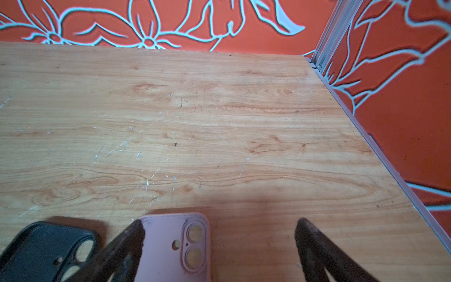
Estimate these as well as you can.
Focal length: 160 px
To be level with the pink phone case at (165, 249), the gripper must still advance 2.3cm.
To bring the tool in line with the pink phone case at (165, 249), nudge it left.
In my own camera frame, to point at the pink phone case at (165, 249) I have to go down.
